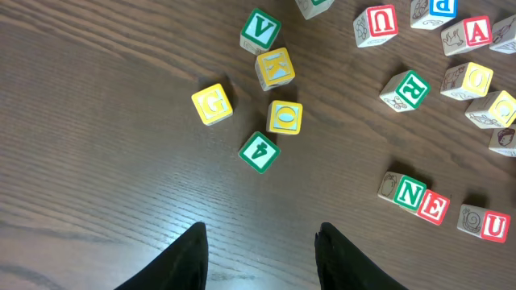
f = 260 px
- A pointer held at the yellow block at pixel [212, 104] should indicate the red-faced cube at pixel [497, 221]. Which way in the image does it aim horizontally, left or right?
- Right
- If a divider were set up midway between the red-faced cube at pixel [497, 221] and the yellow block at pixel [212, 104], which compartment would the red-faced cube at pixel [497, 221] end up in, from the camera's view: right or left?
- Right
